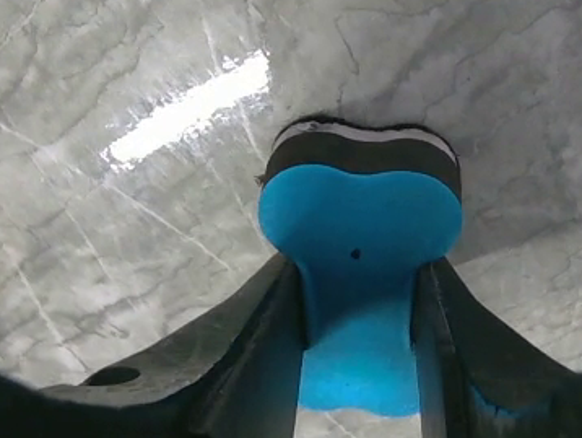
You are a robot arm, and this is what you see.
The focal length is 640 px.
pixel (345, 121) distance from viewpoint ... 12.8 centimeters.
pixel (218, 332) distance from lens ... 9.6 centimeters.
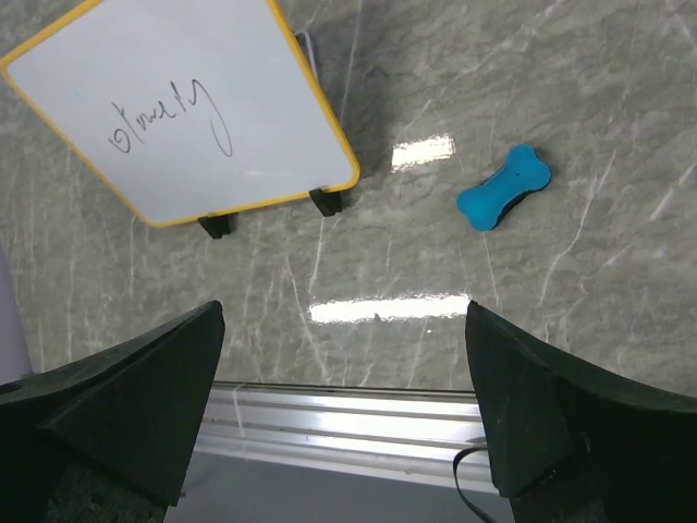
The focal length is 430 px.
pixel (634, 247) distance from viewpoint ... 32.2 centimeters.
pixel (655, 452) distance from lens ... 5.4 centimeters.
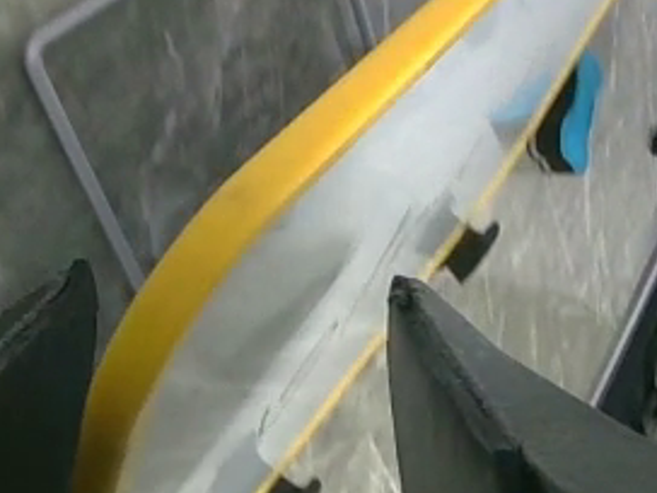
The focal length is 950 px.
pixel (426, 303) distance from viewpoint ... 13.5 centimeters.
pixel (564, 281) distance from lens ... 56.0 centimeters.
